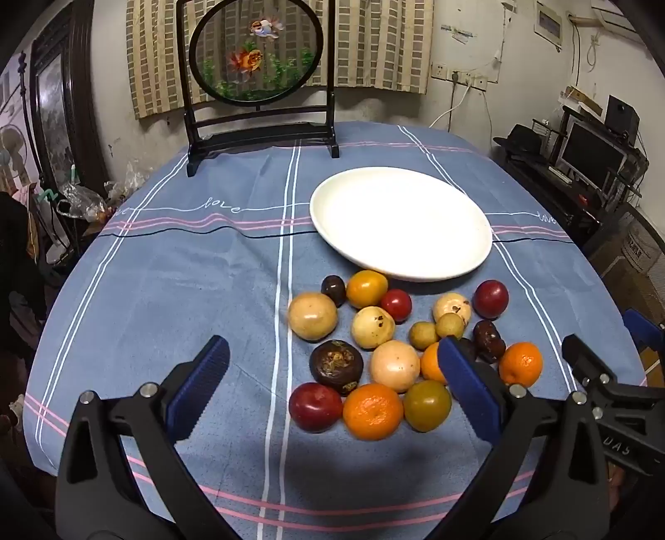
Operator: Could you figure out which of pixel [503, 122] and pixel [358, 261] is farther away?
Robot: Pixel [503, 122]
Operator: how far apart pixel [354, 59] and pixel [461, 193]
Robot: 88.5 cm
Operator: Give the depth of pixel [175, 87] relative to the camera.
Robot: 81.5 cm
